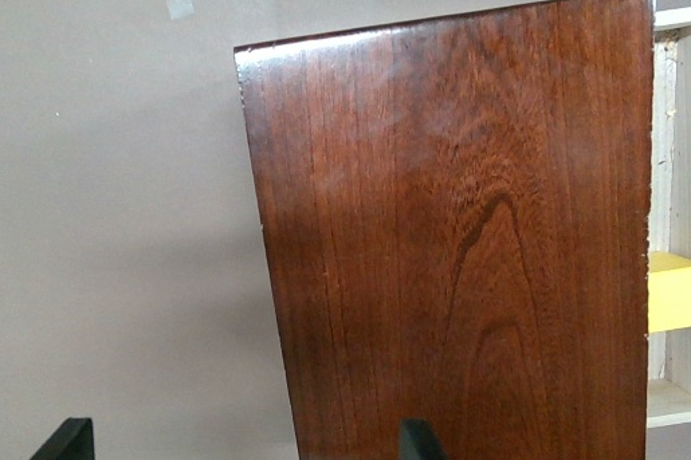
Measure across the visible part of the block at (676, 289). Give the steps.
Physical size ≈ 6.0 cm
Opposite edges: (676, 255), (676, 329)
Size in pixels = 329 - 255 = 74 px
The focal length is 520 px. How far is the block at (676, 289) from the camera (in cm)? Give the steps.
Distance from the camera = focal length * physical size / size in pixels = 520 * 6.0 / 74 = 42.2 cm
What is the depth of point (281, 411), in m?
0.605
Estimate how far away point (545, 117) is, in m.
0.325
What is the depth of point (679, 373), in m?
0.448
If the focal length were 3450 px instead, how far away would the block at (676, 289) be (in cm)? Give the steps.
Distance from the camera = focal length * physical size / size in pixels = 3450 * 6.0 / 74 = 279.7 cm
